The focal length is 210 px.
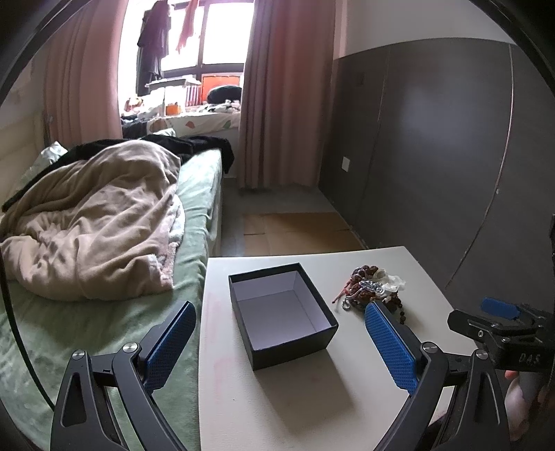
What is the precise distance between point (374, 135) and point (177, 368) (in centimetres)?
125.6

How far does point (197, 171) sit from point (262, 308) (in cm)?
69.6

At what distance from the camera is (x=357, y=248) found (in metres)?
1.184

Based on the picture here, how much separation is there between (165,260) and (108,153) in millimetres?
430

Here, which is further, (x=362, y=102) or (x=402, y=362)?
(x=362, y=102)

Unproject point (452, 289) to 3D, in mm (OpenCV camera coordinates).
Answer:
(636, 176, 577)

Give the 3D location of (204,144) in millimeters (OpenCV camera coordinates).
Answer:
(-417, -542, 1061)

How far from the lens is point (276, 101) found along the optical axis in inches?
51.33

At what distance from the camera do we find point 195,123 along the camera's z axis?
1.374 m

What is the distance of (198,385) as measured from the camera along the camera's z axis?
7.68 inches

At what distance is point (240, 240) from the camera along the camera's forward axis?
46.43 inches

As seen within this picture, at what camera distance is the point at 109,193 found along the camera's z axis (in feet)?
1.302

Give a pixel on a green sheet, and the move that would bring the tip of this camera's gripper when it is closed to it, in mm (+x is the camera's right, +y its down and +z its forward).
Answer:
(194, 214), offset (-222, -104, 399)

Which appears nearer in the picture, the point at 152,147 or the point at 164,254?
the point at 164,254

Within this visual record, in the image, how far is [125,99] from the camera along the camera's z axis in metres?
1.499

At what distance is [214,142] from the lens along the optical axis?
43.96 inches

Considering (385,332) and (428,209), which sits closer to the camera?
(385,332)

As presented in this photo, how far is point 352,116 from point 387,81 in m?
0.407
